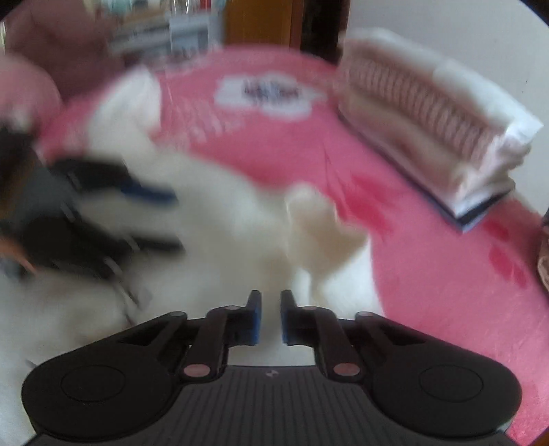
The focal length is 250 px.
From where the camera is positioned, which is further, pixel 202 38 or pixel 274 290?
pixel 202 38

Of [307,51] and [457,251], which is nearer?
[457,251]

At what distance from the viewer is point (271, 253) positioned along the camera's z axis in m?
0.200

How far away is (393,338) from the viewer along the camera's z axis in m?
0.072

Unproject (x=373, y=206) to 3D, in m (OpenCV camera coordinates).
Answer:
(0.110, -0.032, 0.263)

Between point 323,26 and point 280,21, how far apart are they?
2.122 ft

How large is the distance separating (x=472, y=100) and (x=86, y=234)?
1.157 feet

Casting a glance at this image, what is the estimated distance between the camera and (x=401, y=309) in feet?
0.606

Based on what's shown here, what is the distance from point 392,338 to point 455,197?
0.839 feet

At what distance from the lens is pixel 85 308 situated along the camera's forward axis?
159 millimetres

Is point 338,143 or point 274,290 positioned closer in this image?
point 274,290

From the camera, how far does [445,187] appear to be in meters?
0.244

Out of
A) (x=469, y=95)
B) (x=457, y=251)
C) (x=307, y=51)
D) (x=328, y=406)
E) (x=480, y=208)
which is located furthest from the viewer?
(x=307, y=51)

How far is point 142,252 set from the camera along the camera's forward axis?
18.7cm

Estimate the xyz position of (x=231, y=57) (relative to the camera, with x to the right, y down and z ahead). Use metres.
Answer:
(-0.137, -0.598, 0.701)

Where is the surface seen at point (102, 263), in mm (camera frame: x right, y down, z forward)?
(-119, 20, 150)

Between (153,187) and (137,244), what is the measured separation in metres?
0.074

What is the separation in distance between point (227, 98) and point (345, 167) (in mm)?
271

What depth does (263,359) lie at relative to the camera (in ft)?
0.440

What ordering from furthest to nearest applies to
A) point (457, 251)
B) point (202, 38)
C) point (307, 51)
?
point (307, 51) → point (202, 38) → point (457, 251)

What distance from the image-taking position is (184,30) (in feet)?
4.169

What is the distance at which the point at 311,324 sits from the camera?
9.1cm

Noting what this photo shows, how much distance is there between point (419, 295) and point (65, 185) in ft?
1.048
